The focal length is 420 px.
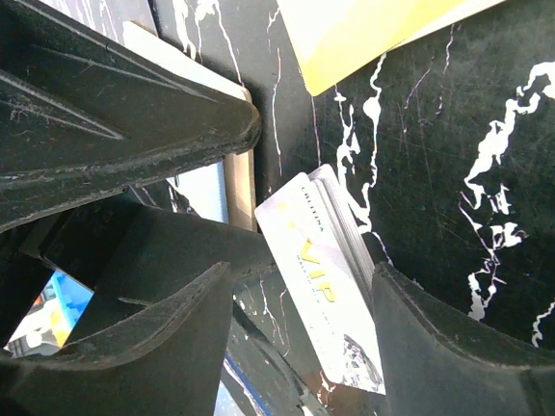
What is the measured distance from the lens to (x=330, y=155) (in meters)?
0.15

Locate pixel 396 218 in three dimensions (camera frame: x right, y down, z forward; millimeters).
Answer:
(39, 3, 134)

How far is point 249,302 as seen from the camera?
10.98 inches

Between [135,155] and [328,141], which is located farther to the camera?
[328,141]

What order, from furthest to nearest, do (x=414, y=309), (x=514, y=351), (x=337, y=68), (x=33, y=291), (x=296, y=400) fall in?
(x=296, y=400) > (x=33, y=291) > (x=337, y=68) > (x=414, y=309) > (x=514, y=351)

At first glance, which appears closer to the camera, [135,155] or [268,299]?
[135,155]

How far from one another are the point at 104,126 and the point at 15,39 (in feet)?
0.14

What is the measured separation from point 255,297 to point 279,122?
129mm

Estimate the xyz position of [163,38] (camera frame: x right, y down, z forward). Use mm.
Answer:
(-67, -100, 252)

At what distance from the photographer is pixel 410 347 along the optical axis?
0.10m

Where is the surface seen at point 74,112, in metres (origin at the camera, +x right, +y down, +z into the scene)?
(-0.053, -0.025, 0.113)

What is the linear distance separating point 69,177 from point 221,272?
0.167 ft

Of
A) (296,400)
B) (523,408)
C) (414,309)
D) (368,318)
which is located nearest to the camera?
(523,408)

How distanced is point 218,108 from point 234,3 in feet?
0.26

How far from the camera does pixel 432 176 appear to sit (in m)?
0.12

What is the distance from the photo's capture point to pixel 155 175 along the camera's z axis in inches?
4.49

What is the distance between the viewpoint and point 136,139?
113 mm

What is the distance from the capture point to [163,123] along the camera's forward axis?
0.382 feet

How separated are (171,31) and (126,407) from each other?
0.22 m

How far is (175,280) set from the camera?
0.649 ft

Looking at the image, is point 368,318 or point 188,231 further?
point 188,231

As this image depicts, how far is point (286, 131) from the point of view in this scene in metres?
0.17

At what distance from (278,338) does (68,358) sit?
0.665ft
